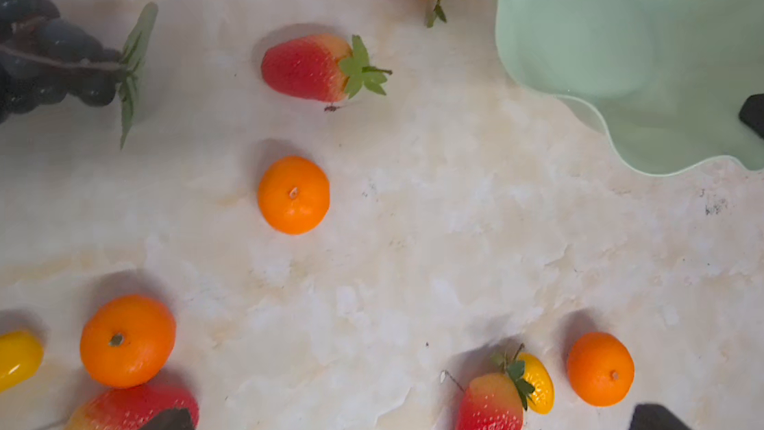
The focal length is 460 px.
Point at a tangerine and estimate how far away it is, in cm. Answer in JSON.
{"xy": [599, 366], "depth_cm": 29.8}
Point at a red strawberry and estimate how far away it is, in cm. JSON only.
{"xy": [489, 423], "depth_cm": 26.9}
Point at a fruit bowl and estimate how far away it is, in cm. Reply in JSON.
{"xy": [662, 9], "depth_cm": 33.7}
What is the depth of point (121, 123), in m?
0.273
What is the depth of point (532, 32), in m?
0.312
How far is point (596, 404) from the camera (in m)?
0.302
